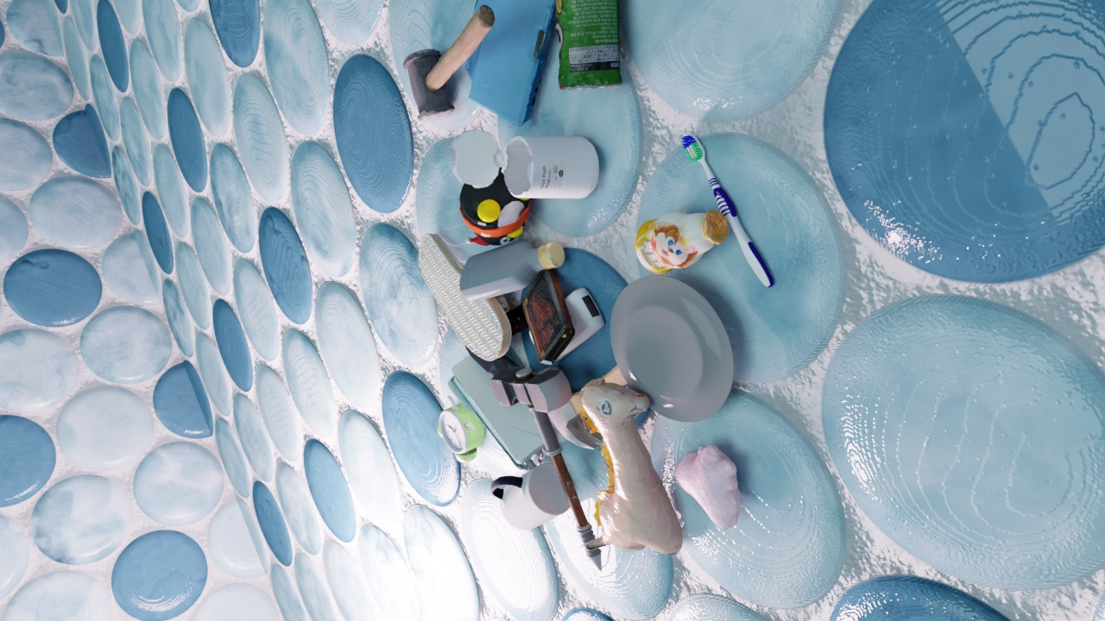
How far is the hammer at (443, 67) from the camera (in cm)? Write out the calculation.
Edges: (481, 5), (426, 119)
Real size across the line of sight ~ 16.5 cm
Size in the image = sqrt((481 - 426)**2 + (119 - 5)**2) = 127 px
Focal length ~ 790 px
Distance from the camera = focal length * real size / size in the image = 790 * 16.5 / 127 = 102.6 cm
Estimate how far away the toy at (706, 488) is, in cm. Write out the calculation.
Edges: (679, 460), (736, 523)
Real size across the line of sight ~ 10.0 cm
Size in the image = sqrt((736 - 679)**2 + (523 - 460)**2) = 85 px
Distance from the camera = focal length * real size / size in the image = 790 * 10.0 / 85 = 92.9 cm
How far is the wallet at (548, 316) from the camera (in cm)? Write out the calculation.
Edges: (535, 278), (560, 355)
Real size across the line of sight ~ 10.9 cm
Size in the image = sqrt((560 - 535)**2 + (355 - 278)**2) = 81 px
Distance from the camera = focal length * real size / size in the image = 790 * 10.9 / 81 = 106.3 cm
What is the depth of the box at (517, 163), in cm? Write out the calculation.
Edges: (454, 161), (599, 171)
Real size across the line of sight ~ 17.8 cm
Size in the image = sqrt((599 - 454)**2 + (171 - 161)**2) = 145 px
Distance from the camera = focal length * real size / size in the image = 790 * 17.8 / 145 = 97.0 cm
